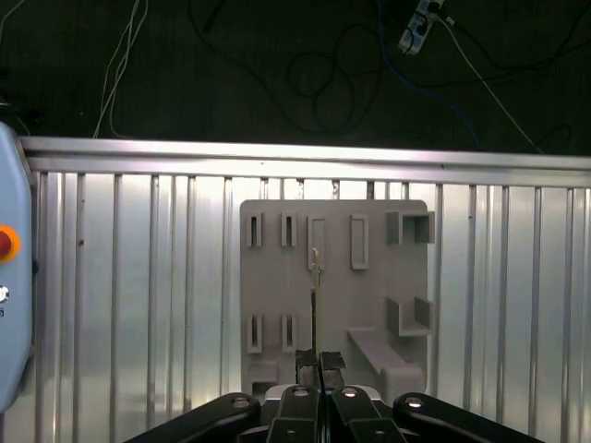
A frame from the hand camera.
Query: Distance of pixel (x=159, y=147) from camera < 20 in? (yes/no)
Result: yes
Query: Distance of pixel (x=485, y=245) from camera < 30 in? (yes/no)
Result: yes
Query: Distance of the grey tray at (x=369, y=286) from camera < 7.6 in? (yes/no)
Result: no
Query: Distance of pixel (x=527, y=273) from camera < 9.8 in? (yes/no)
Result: no
